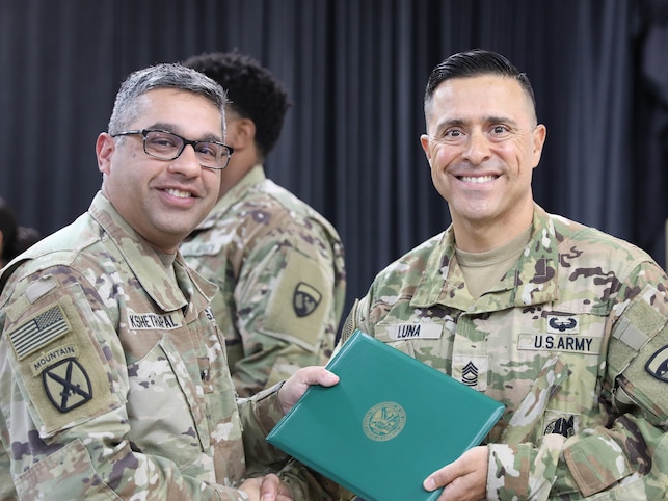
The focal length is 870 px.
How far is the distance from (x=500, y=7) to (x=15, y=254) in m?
2.62

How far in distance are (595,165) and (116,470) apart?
3.13 meters

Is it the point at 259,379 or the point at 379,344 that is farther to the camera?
the point at 259,379

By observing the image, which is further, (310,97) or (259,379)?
(310,97)

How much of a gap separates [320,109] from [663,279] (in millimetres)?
3611

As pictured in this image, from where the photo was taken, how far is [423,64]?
183 inches

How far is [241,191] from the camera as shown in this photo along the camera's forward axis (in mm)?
2452

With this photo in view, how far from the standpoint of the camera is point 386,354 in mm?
1605

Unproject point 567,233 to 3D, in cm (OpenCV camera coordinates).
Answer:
(47, -3, 173)

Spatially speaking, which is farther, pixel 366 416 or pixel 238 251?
pixel 238 251

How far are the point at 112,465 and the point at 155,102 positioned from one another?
2.10 ft

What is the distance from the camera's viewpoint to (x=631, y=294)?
1.58 meters

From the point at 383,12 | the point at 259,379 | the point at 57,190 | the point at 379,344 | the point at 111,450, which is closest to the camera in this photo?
the point at 111,450

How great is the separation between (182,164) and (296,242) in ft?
2.54

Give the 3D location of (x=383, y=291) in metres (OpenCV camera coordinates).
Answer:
(0.11, 0.09, 1.86)

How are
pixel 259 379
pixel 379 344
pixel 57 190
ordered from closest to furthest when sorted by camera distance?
1. pixel 379 344
2. pixel 259 379
3. pixel 57 190

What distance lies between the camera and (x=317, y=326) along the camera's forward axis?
2.29 metres

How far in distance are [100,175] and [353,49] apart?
6.42 ft

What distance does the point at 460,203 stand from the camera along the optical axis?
1.71m

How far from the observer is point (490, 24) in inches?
171

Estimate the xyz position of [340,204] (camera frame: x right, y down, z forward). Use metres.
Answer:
(0.04, -0.26, 5.00)

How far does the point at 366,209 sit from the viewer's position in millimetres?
4887

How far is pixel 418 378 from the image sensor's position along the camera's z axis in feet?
5.18
